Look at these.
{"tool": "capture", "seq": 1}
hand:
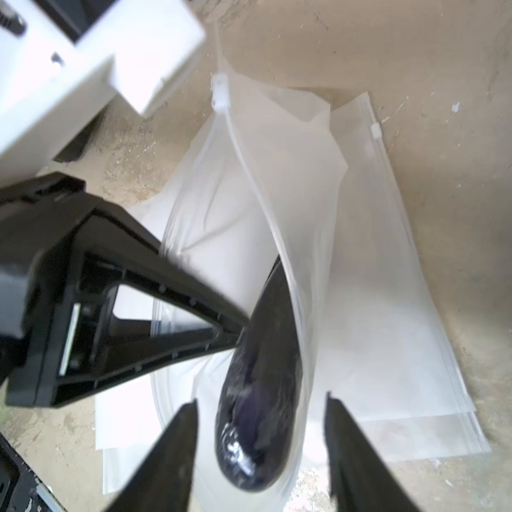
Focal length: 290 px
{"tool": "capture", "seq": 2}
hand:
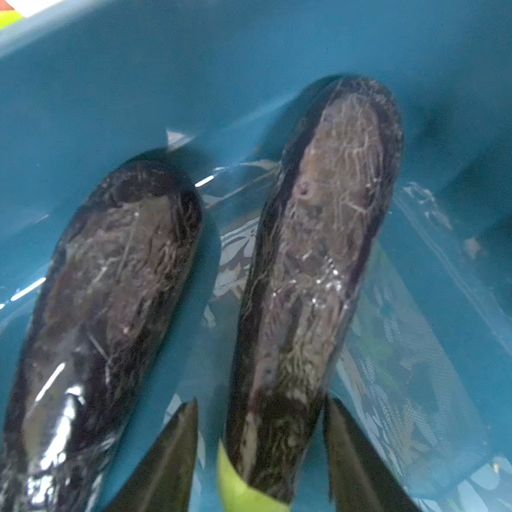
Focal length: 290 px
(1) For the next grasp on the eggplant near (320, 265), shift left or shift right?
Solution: Right.
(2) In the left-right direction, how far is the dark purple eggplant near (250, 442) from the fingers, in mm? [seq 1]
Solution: 3 mm left.
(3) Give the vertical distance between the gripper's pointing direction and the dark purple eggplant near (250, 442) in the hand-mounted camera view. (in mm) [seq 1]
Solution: 17 mm down.
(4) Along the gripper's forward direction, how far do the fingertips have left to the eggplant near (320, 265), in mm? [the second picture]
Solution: Approximately 14 mm.
